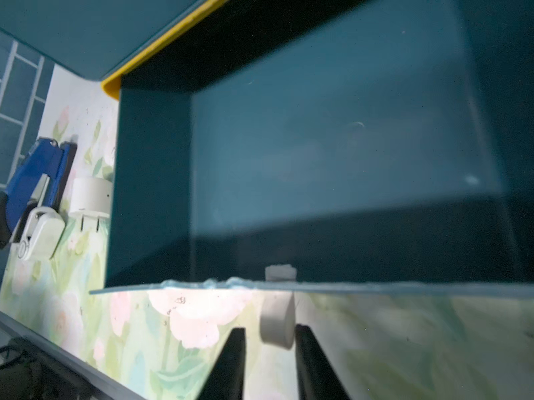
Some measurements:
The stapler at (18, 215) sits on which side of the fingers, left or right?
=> I'm going with left.
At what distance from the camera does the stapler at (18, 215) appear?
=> 29.1 centimetres from the camera.
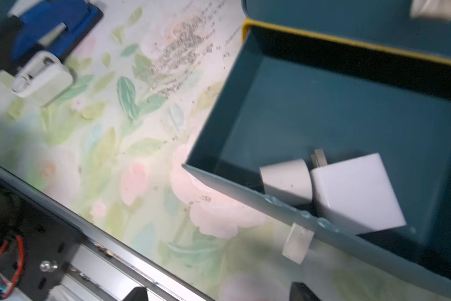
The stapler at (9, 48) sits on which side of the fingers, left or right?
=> I'm going with left.
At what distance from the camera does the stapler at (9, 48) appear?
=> 23.9 centimetres from the camera.
